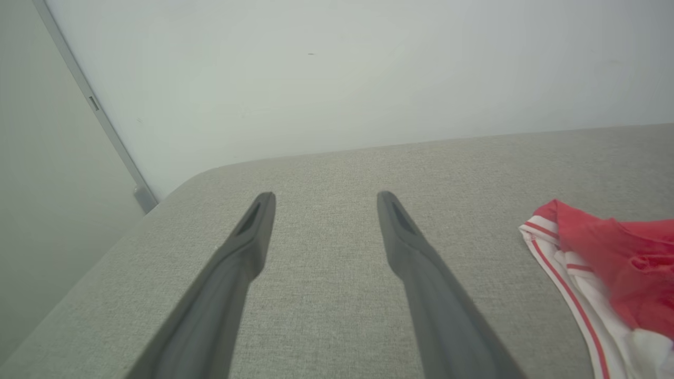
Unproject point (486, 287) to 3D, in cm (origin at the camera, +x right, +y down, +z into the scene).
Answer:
(12.0, 8.5, 20.2)

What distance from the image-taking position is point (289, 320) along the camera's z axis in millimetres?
206

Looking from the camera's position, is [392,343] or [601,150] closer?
[392,343]

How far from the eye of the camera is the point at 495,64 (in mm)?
550

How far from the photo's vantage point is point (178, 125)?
714 mm

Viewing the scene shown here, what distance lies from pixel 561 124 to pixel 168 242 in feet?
2.743

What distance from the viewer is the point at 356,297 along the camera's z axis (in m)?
0.215

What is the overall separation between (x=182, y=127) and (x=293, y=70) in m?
0.368

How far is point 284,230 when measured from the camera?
0.984 ft

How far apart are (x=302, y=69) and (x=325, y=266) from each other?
50.0cm

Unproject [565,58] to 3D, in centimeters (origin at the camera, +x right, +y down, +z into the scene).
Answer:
(49.3, -26.5, 52.8)

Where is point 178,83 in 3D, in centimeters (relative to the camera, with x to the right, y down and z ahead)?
(-41.0, -25.4, 64.9)

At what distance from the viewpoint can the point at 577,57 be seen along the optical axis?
523 millimetres

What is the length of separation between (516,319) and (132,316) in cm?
33.1

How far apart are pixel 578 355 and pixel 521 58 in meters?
0.590

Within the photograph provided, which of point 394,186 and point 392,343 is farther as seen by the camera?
point 394,186

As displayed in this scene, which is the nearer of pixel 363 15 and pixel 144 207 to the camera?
pixel 363 15

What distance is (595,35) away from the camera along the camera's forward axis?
1.638 feet

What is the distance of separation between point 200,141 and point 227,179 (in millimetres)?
355

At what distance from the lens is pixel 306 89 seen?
623mm

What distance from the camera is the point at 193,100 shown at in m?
0.670

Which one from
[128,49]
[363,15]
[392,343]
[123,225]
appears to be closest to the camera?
[392,343]

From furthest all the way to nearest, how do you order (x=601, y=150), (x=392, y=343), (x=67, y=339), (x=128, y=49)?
(x=128, y=49)
(x=601, y=150)
(x=67, y=339)
(x=392, y=343)
